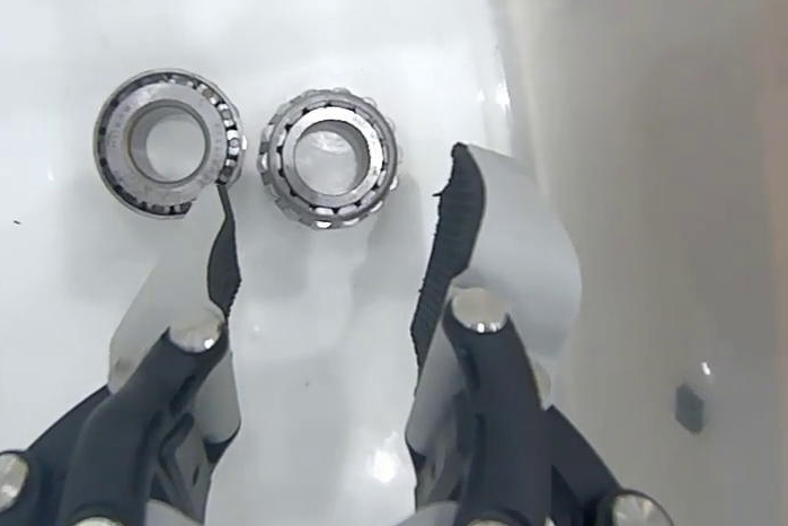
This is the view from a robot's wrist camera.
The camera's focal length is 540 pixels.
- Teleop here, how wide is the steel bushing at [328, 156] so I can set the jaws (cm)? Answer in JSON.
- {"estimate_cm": 3.6}
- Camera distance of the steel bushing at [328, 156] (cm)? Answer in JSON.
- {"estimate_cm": 14.6}
